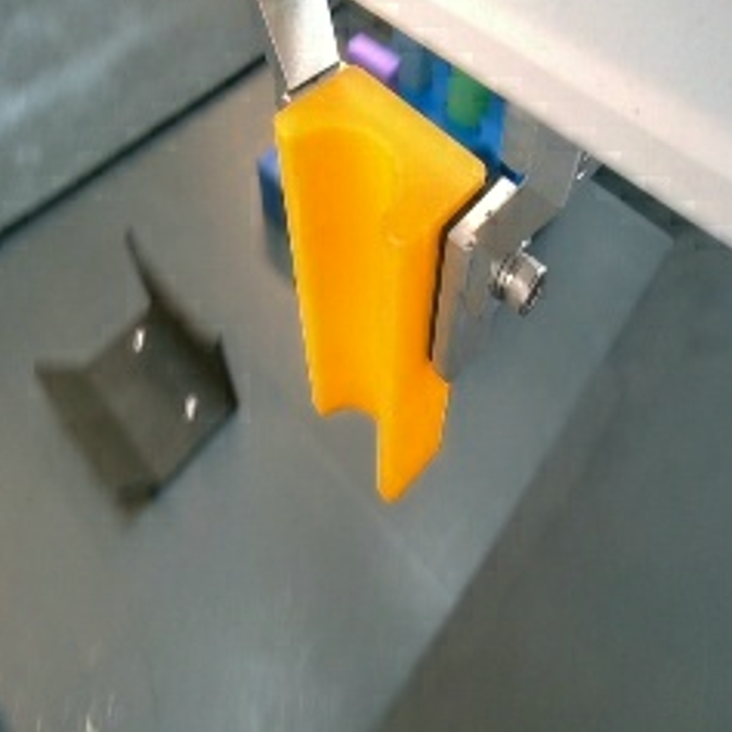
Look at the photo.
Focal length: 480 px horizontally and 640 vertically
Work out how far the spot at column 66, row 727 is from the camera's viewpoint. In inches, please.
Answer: 12.0
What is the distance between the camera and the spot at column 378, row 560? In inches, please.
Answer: 14.1
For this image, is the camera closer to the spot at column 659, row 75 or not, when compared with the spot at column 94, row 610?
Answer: Yep.
